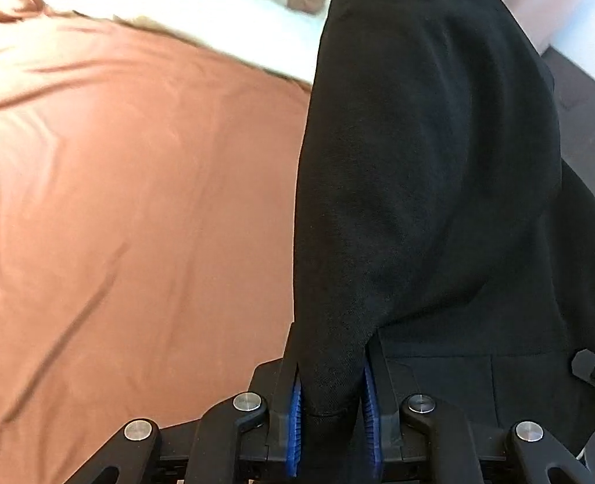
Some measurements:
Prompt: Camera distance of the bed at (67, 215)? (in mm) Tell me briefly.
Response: Roughly 362 millimeters.

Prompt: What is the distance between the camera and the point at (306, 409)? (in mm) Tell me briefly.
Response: The camera is 91 millimeters from the point at (306, 409).

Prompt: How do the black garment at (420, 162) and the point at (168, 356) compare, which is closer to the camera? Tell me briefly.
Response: The closer one is the black garment at (420, 162).

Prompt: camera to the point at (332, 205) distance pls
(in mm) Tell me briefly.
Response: I'd estimate 94 millimeters.

